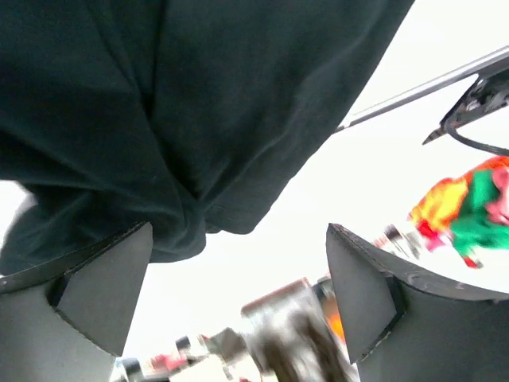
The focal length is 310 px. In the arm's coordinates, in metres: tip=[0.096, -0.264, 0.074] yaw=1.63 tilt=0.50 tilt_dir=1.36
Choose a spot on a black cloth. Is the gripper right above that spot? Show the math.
Black cloth: at (199, 103)
Going straight down, the gripper lands at: (193, 148)
Error right in the image ≈ 0.010 m
Error up in the image ≈ 0.025 m
Image right, in the arm's axes = (cos(yaw), sin(yaw)) = (cos(1.63), sin(1.63)) = (-0.059, 0.998)
Image up, in the arm's axes = (-sin(yaw), cos(yaw)) = (-0.998, -0.059)
Move = error right × image right + error up × image up = 0.010 × (-0.059, 0.998) + 0.025 × (-0.998, -0.059) = (-0.026, 0.009) m
Goal = tip + move = (0.096, -0.264) + (-0.026, 0.009) = (0.070, -0.255) m
Length of the move = √((-0.026)² + 0.009²) = 0.028 m
Lined up (within 0.02 m)? 0.028 ≥ 0.02, so no
